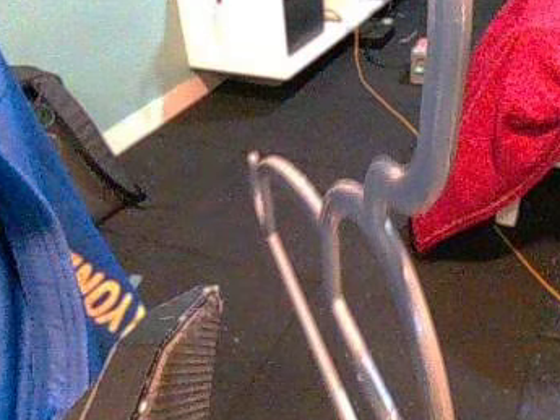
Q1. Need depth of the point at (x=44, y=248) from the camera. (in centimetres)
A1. 39.0 cm

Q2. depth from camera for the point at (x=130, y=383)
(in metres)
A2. 0.084 m

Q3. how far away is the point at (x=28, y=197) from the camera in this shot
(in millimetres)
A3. 375 mm

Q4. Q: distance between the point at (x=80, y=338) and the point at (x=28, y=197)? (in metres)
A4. 0.088 m

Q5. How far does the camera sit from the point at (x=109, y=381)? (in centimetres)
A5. 8.5 cm

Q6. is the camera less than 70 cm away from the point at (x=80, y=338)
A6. yep

